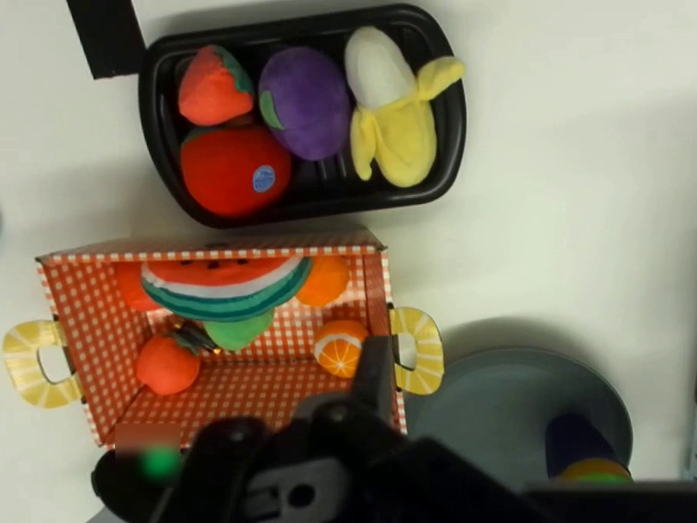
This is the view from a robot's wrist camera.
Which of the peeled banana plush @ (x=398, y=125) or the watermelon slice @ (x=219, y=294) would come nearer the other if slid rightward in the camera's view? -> the watermelon slice
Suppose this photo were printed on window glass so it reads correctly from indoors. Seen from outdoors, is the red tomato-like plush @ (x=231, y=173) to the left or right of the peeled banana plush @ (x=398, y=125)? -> right
